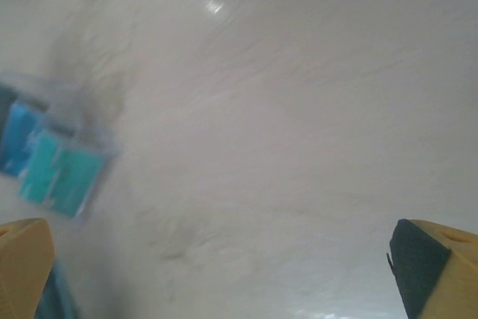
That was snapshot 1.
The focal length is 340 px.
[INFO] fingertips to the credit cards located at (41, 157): 25.9 cm
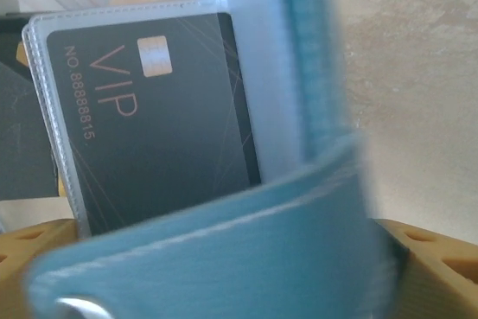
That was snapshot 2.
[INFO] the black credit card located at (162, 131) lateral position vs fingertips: left: 1.7 cm
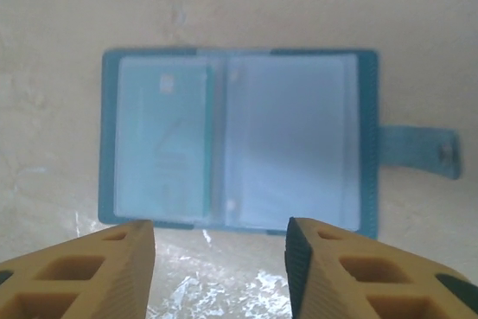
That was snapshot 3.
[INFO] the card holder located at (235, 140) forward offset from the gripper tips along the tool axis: 9.6 cm
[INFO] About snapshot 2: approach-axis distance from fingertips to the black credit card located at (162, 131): 1.5 cm
